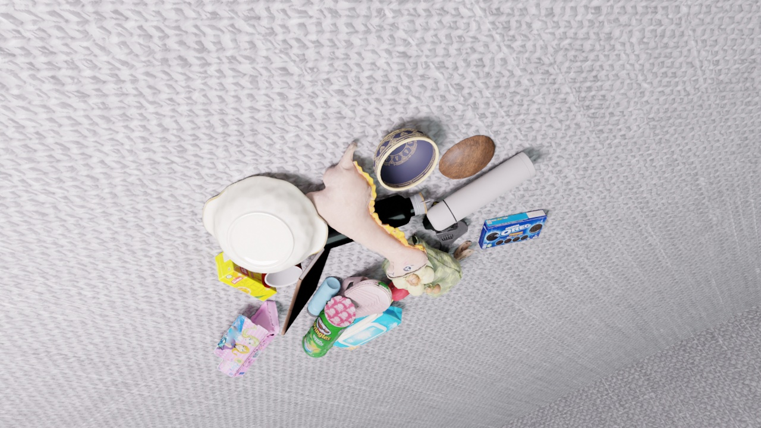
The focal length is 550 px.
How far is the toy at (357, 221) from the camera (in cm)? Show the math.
Edges: (331, 166), (401, 276)
True size parallel to the image plane: about 23.5 cm
Size in the image = sqrt((401 - 331)^2 + (276 - 166)^2) = 130 px
Depth = focal length * true size / size in the image = 550 * 23.5 / 130 = 99.4 cm
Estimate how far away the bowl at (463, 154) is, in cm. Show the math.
Edges: (441, 173), (493, 141)
True size parallel to the image plane: about 11.5 cm
Size in the image = sqrt((493 - 441)^2 + (173 - 141)^2) = 61 px
Depth = focal length * true size / size in the image = 550 * 11.5 / 61 = 103.7 cm
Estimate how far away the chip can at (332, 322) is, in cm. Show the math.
Edges: (350, 299), (305, 352)
True size parallel to the image plane: about 16.2 cm
Size in the image = sqrt((350 - 305)^2 + (352 - 299)^2) = 70 px
Depth = focal length * true size / size in the image = 550 * 16.2 / 70 = 127.3 cm
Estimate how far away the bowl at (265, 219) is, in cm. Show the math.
Edges: (234, 182), (293, 266)
True size parallel to the image plane: about 17.4 cm
Size in the image = sqrt((293 - 234)^2 + (266 - 182)^2) = 103 px
Depth = focal length * true size / size in the image = 550 * 17.4 / 103 = 92.9 cm
